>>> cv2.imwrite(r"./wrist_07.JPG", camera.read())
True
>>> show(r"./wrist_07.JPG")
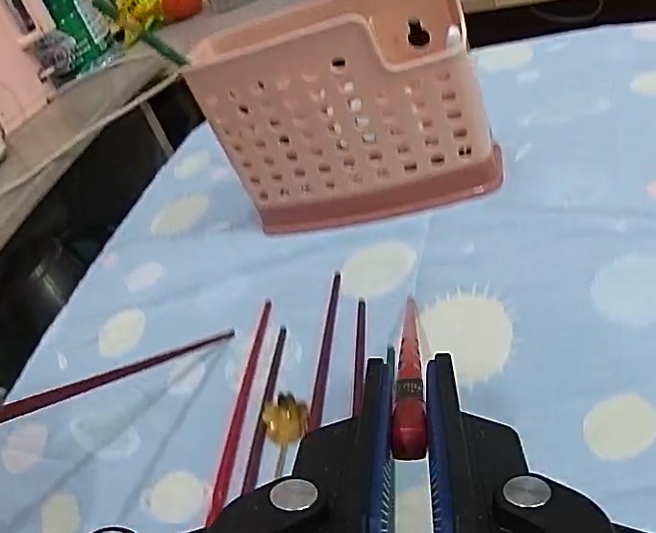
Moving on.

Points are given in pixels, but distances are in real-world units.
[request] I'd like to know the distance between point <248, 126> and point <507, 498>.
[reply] I get 35.7cm.
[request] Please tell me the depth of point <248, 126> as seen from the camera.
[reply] Roughly 39.6cm from the viewpoint.
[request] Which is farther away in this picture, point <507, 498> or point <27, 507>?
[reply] Point <27, 507> sits farther back.
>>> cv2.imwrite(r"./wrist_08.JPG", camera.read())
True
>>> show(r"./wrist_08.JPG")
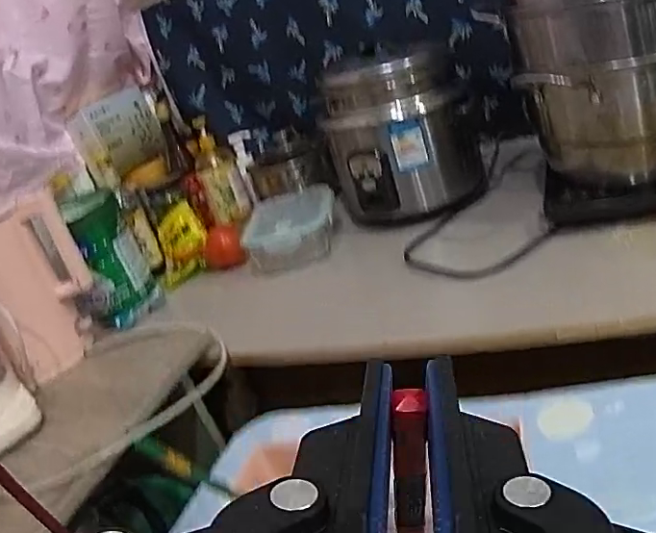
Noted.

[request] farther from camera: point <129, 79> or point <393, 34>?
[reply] Point <129, 79> lies farther out.
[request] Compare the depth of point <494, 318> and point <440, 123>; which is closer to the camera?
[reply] The closer one is point <494, 318>.
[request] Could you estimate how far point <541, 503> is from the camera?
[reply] 7.0cm from the camera.
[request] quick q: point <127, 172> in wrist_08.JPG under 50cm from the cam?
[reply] No.
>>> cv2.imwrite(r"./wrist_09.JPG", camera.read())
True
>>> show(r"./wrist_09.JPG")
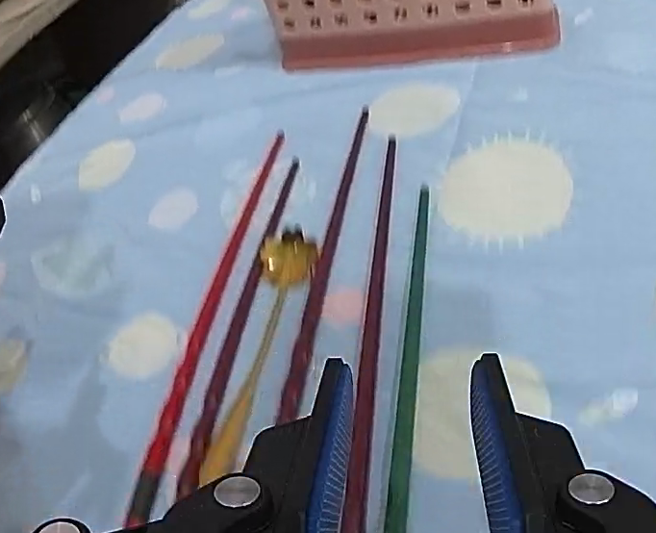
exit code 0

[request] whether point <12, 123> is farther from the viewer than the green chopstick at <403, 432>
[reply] Yes.
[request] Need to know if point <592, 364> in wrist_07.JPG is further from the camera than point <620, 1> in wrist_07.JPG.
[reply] No.
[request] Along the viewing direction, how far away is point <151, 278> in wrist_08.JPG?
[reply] Approximately 99.6cm.
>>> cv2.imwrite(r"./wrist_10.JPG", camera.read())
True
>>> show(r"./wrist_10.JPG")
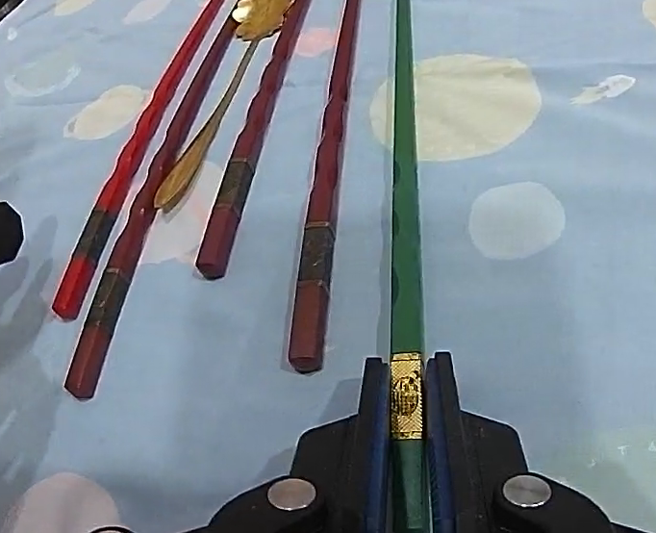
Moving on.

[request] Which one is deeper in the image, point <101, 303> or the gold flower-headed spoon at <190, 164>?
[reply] The gold flower-headed spoon at <190, 164>, it's more distant.
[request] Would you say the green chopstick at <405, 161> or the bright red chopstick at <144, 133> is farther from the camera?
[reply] The bright red chopstick is further away.
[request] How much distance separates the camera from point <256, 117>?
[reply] About 19.6cm from the camera.
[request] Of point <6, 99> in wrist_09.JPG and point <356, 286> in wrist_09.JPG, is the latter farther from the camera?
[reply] No.
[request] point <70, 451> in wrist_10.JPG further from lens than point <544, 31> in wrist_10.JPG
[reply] No.
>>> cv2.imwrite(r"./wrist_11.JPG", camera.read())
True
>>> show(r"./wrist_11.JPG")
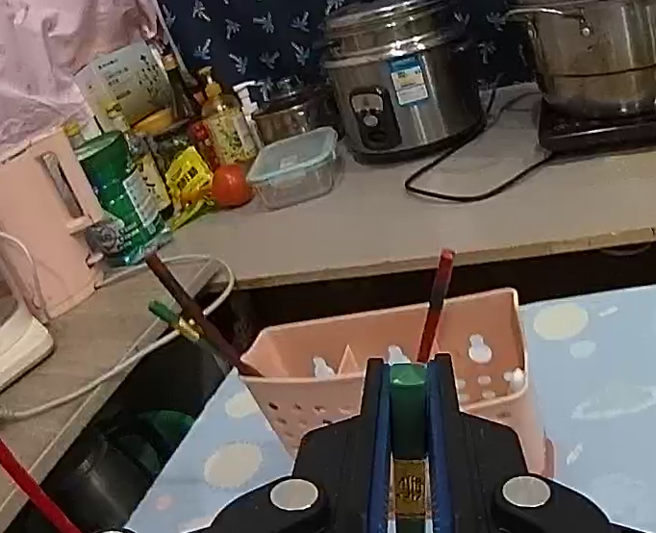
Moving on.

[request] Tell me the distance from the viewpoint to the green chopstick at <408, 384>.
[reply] Roughly 10.7cm from the viewpoint.
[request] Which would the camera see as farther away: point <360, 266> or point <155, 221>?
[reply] Point <155, 221> is the more distant one.
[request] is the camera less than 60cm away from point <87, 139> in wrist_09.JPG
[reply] Yes.
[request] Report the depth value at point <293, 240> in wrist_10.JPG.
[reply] It's about 16.4cm away.
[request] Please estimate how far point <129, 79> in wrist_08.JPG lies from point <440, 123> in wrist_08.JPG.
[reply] approx 78.3cm
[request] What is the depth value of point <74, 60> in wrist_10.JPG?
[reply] Point <74, 60> in wrist_10.JPG sits about 28.2cm away.
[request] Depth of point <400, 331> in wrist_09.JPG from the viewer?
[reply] It's 22.6cm away.
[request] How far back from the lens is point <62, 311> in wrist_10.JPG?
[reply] That's 17.4cm.
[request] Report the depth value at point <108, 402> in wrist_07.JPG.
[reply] 38.4cm or so.
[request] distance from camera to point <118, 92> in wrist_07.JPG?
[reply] The depth is 68.6cm.
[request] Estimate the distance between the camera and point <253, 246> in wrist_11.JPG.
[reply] Depth: 87.7cm.
